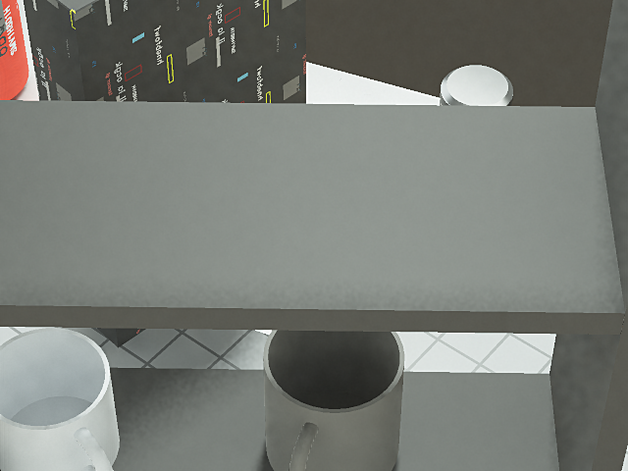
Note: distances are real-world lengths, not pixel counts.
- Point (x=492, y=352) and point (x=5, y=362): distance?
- around 0.353 m
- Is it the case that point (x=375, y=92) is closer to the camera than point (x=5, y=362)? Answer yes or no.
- no
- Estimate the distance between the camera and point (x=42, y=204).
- around 0.938 m
